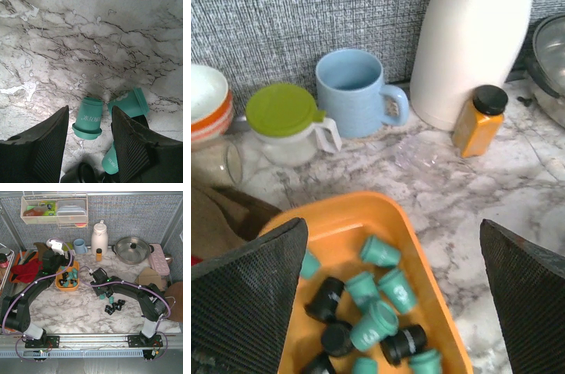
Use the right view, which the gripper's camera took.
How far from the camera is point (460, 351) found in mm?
269

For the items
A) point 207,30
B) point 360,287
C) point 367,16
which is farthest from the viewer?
point 367,16

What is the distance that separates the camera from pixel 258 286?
0.102 meters

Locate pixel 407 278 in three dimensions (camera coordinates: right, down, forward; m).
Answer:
(0.035, 0.107, 0.354)

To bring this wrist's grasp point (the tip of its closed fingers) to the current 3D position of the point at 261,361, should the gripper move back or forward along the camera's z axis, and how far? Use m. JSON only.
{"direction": "back", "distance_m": 0.046}

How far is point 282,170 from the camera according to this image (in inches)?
17.02

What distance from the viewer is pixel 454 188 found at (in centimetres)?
43.0

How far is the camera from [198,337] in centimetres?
7.3

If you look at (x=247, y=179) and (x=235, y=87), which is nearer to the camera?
(x=247, y=179)

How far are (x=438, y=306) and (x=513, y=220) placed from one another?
0.619ft

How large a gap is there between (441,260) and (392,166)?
0.151 meters

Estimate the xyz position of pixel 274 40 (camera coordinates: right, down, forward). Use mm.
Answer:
(-145, -206, 436)

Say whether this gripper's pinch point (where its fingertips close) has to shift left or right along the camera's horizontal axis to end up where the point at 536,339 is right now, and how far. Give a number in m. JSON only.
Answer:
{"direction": "right", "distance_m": 0.044}

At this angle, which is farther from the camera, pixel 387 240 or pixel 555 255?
pixel 387 240

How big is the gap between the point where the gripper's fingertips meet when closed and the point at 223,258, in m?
0.073

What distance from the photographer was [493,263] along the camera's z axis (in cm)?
12.5

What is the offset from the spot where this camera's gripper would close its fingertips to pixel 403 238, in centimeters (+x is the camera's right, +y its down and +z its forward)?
(2.7, 4.0, 19.2)

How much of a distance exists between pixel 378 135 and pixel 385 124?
0.023 m

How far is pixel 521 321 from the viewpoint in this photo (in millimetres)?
96

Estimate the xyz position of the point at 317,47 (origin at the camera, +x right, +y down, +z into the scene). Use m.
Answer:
(-0.091, -0.210, 0.462)

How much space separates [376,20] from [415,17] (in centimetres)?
6.3

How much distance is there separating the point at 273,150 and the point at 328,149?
0.237ft

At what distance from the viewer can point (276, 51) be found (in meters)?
0.448

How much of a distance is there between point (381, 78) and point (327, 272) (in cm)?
25.6

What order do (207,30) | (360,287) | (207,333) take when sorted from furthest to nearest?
(207,30) > (360,287) > (207,333)

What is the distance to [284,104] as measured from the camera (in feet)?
1.263
